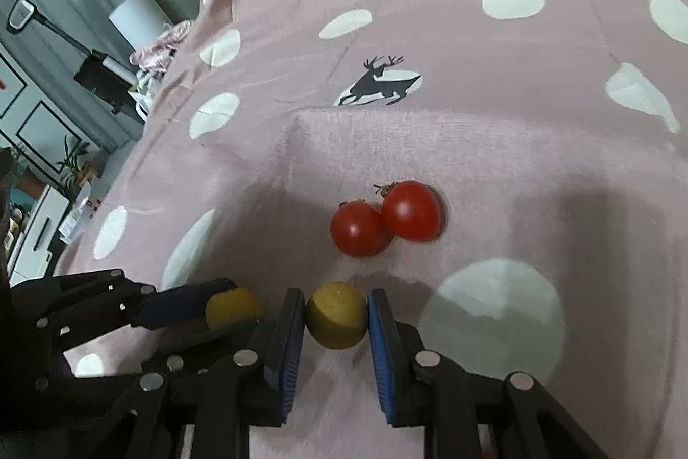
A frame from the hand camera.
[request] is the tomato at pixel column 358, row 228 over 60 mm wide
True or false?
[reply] false
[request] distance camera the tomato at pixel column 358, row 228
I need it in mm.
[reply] 149
